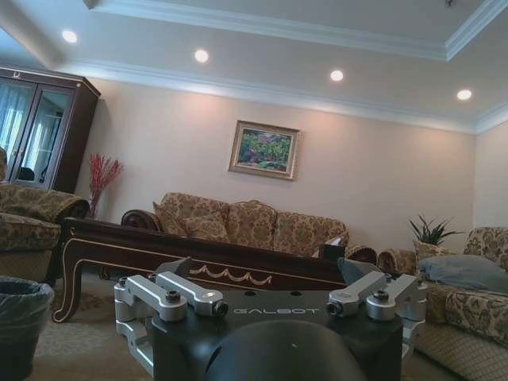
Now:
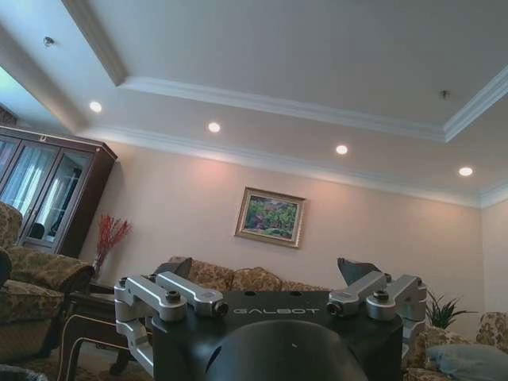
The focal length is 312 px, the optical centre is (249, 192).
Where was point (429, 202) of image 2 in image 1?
[425, 129]
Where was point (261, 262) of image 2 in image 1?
[256, 195]
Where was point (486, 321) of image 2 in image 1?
[474, 236]
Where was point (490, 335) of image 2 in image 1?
[477, 248]
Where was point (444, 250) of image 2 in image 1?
[437, 177]
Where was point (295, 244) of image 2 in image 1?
[290, 176]
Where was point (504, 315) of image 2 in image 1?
[492, 229]
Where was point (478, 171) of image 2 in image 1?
[477, 93]
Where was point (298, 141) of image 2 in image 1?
[291, 68]
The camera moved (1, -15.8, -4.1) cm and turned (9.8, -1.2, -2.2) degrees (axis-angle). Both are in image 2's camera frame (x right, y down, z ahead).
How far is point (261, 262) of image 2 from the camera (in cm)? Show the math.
Match in image 1: (256, 195)
Lens distortion: small
With the camera's turn undone = (256, 195) rotated by (-9.8, 1.2, 2.2) degrees = (262, 249)
Disparity in y = 249 - 262 = -13 px
Pixels from centre = 249 - 192 = 57 px
Depth = (focal length × move down - pixels from centre × move ahead) / disparity = (312 × (-15.8) - 57 × (-4.1)) / (-13) = (-4929.6 - (-233.7)) / (-13) = -4695.9 / (-13) = 361.2 cm
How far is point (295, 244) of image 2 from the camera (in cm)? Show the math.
Match in image 1: (290, 176)
Lens distortion: small
With the camera's turn undone = (290, 176) rotated by (-9.8, 1.2, 2.2) degrees = (297, 231)
Disparity in y = 231 - 244 = -13 px
Pixels from centre = 231 - 192 = 39 px
Depth = (focal length × move down - pixels from centre × move ahead) / disparity = (312 × (-15.8) - 39 × (-4.1)) / (-13) = (-4929.6 - (-159.9)) / (-13) = -4769.7 / (-13) = 366.9 cm
